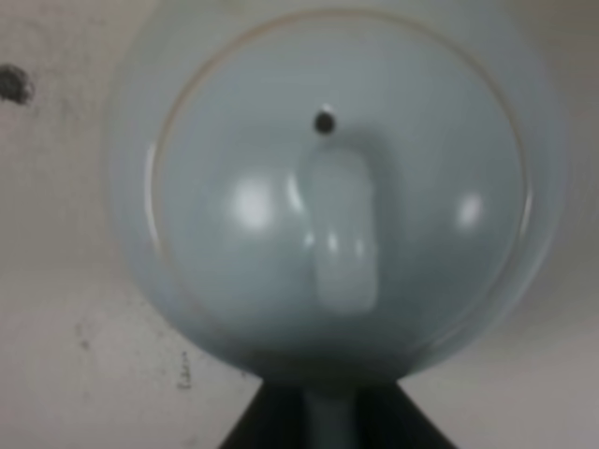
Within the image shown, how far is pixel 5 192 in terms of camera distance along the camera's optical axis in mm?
152

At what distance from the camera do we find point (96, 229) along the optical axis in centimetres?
15.2

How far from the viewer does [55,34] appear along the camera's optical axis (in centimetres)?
14.5

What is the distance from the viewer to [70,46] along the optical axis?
0.145 m

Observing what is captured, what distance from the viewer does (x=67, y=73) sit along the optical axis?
146 millimetres

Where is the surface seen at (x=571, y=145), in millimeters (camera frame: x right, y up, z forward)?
(68, 20, 146)

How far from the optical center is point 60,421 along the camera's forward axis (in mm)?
161

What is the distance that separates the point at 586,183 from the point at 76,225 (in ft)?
0.436

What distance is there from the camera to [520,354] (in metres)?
0.154

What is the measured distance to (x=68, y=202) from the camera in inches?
5.96

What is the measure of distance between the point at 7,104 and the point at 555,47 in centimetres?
13.9

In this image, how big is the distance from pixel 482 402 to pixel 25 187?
13.5 centimetres

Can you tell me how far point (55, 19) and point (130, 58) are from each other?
0.076ft

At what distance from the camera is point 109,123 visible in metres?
0.142

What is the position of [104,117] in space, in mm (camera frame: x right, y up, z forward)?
(-50, 28, 146)

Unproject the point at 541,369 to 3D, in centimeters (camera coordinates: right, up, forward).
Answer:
(6.4, -3.9, 15.5)

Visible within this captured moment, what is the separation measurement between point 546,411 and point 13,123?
16.1cm

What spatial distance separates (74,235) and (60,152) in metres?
0.022
